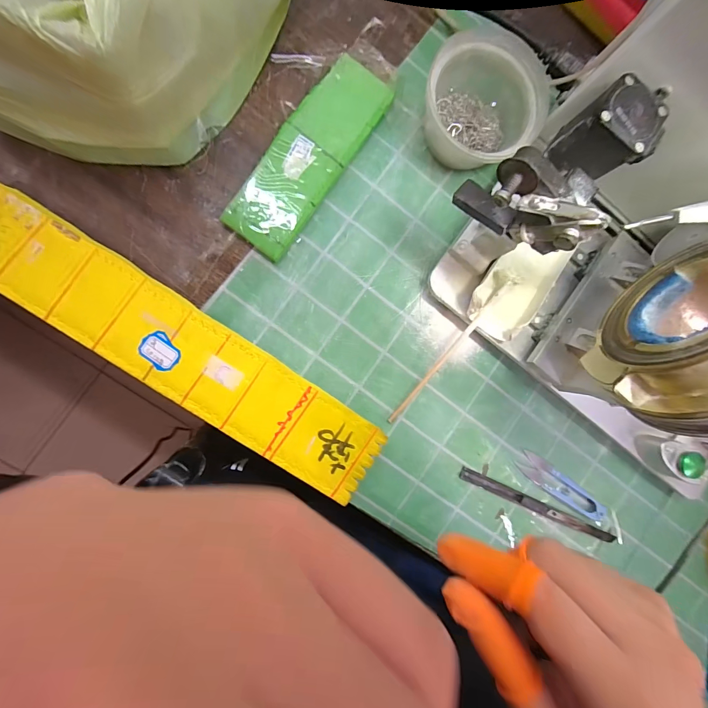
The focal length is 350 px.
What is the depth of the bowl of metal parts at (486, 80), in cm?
30.2
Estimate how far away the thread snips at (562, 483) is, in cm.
34.0
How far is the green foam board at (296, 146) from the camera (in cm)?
29.7
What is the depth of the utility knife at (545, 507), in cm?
33.7
